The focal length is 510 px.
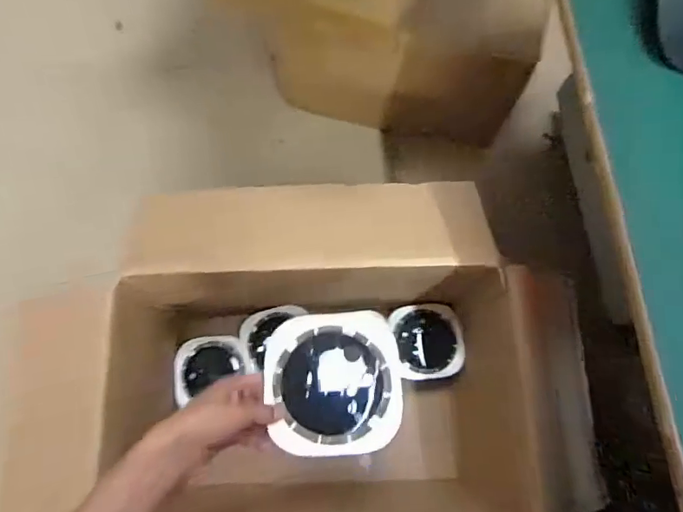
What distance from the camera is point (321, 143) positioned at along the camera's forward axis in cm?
124.4

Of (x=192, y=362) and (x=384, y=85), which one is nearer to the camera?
(x=192, y=362)

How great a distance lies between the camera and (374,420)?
512 millimetres

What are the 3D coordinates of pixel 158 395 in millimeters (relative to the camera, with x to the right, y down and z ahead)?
(-271, 206, 749)

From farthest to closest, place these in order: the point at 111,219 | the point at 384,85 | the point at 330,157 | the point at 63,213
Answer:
the point at 330,157 > the point at 384,85 > the point at 111,219 > the point at 63,213

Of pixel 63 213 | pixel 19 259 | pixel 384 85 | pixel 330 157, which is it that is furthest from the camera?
pixel 330 157

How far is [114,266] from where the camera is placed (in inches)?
37.96

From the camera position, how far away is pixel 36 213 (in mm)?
830

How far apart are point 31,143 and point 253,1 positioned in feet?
1.713

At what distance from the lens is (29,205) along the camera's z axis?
0.827 m

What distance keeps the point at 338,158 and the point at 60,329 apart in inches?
28.50

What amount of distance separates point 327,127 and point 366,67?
17.8 cm

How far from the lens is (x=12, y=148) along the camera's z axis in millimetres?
818

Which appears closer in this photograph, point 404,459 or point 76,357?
point 76,357

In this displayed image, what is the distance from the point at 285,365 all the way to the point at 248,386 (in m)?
0.045

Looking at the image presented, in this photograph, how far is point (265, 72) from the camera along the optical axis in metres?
1.145

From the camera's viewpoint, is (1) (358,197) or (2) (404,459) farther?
(2) (404,459)

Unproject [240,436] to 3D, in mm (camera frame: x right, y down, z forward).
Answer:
(-98, 177, 495)

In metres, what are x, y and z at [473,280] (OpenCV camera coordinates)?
(0.247, 0.046, 0.955)

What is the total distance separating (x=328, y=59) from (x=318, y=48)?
1.22 inches

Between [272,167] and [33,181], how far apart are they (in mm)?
548

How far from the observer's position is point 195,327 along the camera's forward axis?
1000mm

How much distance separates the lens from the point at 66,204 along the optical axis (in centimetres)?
89.9
